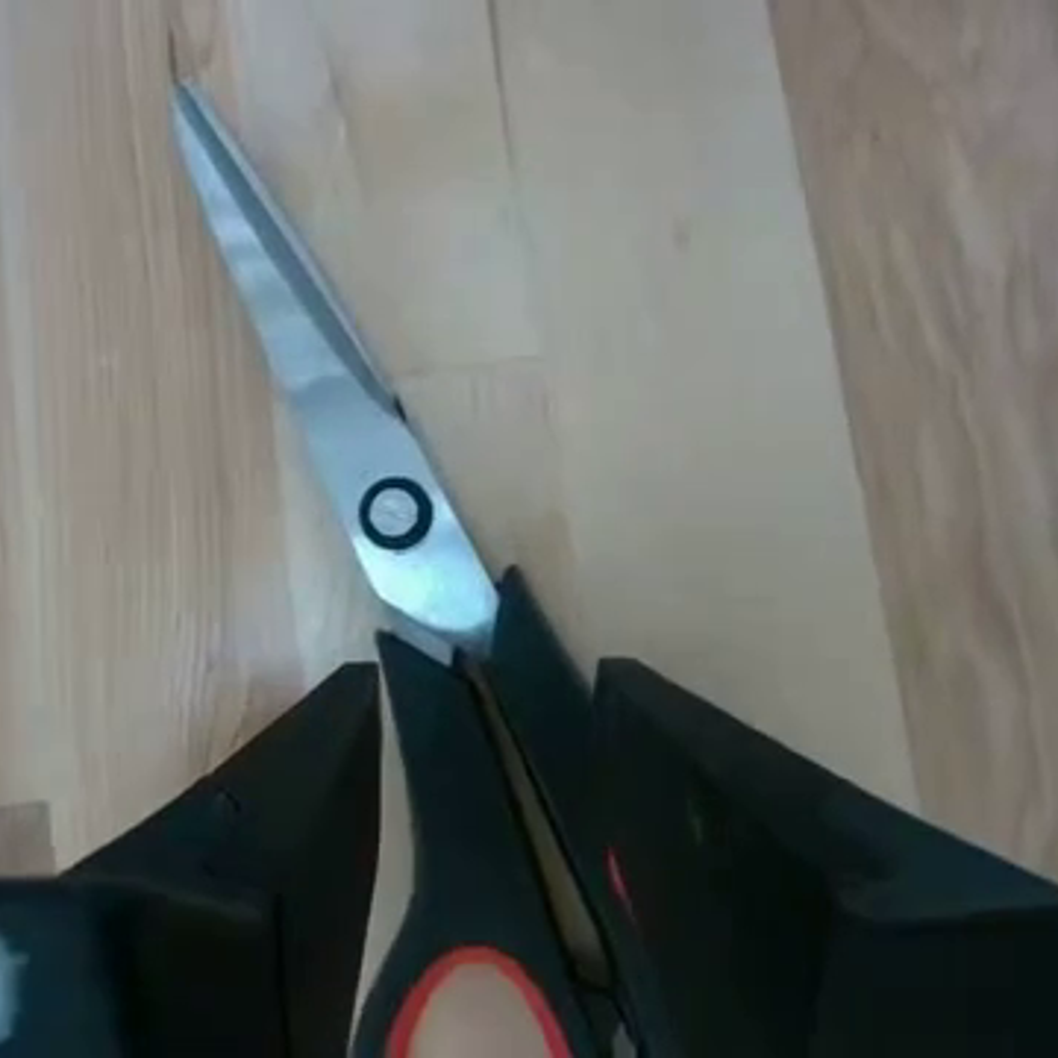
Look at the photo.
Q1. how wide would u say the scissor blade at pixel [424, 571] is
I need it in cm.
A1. 1.4 centimetres

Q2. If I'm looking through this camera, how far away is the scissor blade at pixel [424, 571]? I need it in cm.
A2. 14.3 centimetres

